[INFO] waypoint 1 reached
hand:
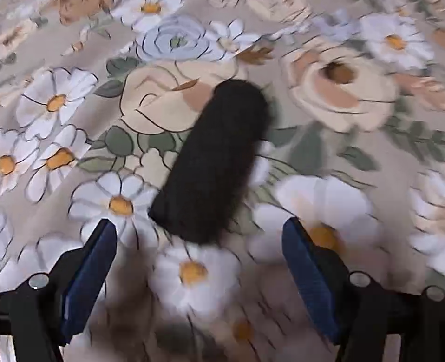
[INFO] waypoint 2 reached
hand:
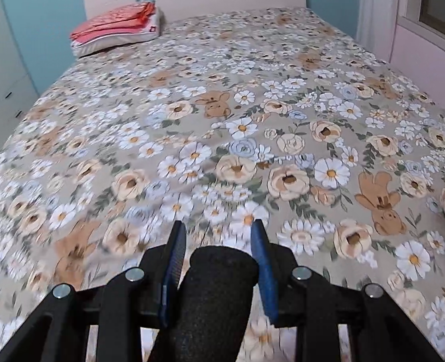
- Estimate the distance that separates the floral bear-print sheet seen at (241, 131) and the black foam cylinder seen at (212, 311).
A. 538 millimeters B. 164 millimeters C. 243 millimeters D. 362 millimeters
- A
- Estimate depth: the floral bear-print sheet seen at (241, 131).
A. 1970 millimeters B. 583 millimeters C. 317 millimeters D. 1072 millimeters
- B
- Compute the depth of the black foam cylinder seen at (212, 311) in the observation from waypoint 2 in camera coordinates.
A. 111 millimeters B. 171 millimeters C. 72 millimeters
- C
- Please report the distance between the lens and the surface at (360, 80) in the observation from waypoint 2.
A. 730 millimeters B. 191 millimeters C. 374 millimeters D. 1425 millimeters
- A
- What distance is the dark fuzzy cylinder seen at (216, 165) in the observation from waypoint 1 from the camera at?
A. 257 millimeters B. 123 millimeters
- B
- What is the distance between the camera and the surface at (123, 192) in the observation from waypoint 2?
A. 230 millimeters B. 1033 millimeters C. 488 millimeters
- C
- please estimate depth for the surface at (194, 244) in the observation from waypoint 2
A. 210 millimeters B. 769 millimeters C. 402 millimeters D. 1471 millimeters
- C
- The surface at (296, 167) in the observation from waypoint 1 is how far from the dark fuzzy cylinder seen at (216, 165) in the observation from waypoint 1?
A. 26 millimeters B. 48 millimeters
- B
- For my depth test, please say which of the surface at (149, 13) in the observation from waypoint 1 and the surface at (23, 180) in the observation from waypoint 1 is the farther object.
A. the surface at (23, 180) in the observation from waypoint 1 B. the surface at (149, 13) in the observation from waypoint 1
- B
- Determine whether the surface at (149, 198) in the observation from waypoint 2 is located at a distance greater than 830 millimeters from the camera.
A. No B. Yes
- A
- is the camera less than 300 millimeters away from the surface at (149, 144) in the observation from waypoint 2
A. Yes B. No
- B
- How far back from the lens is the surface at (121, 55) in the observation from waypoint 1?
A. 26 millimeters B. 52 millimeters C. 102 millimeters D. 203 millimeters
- D
